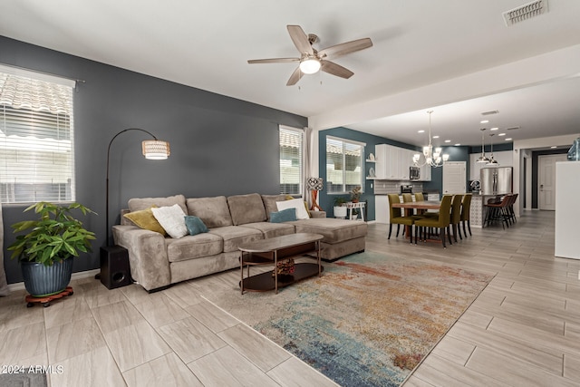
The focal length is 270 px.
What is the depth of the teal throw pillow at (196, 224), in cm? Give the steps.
Endpoints: (185, 225), (206, 225)
Actual span ≈ 27.1 cm
Span in pixels = 206 − 185 = 21 px
Distance from the camera = focal length × actual span / span in pixels = 270 × 27.1 / 21 = 348.4 cm
